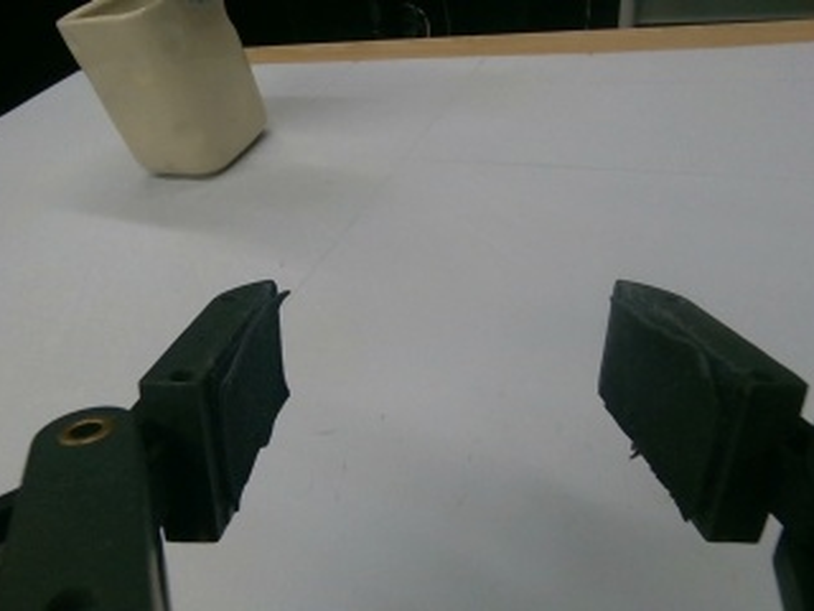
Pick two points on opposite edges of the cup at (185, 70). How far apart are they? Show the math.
Physical size ≈ 9.5 cm
Edges: (107, 110), (239, 44)
Size in the image = sqrt((239 - 107)^2 + (110 - 44)^2) = 148 px
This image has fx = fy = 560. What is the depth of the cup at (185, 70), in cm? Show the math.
Distance from the camera = focal length * physical size / size in the image = 560 * 9.5 / 148 = 35.9 cm
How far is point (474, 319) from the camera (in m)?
0.231
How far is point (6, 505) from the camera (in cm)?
6.3
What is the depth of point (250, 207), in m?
0.338
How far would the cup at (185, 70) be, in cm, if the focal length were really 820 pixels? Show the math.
Distance from the camera = focal length * physical size / size in the image = 820 * 9.5 / 148 = 52.6 cm
